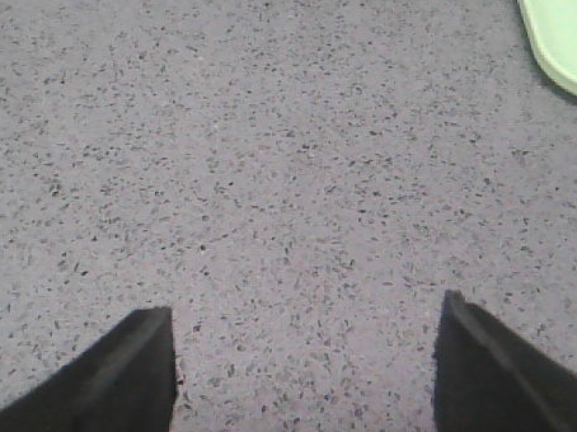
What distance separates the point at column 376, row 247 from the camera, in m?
0.244 m
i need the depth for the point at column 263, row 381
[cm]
21.2 cm
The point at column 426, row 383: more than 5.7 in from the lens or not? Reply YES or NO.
YES
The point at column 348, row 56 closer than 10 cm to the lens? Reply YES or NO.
NO
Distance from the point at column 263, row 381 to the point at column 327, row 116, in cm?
12.6 cm
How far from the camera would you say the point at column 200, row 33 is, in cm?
31.1 cm
